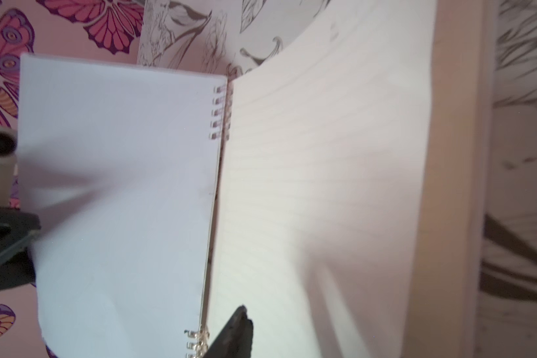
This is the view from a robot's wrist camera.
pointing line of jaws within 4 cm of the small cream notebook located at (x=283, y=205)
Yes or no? Yes
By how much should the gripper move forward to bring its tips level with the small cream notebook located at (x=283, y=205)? ~4.6 cm
